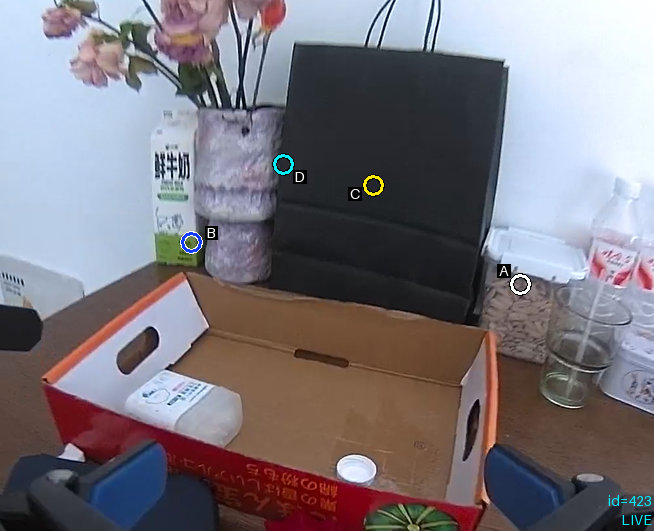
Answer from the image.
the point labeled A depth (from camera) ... 506 millimeters
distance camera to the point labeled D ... 591 millimeters
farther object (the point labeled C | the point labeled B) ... the point labeled B
